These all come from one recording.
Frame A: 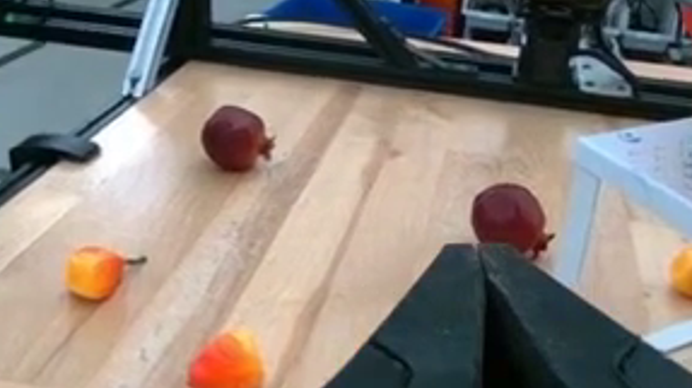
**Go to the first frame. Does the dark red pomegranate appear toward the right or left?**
Left.

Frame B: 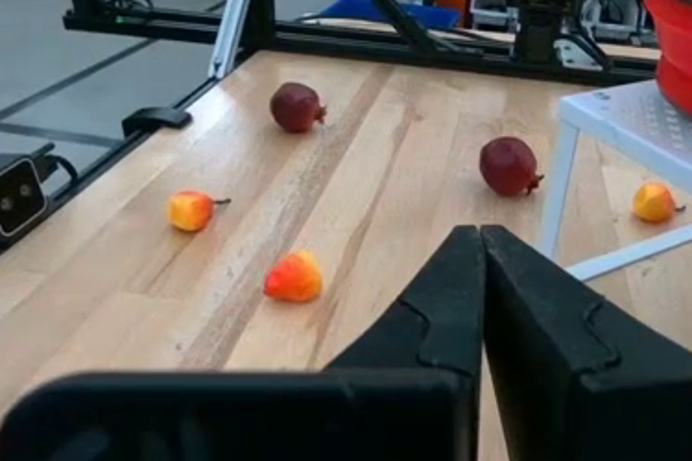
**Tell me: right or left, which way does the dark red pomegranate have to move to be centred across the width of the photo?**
Left.

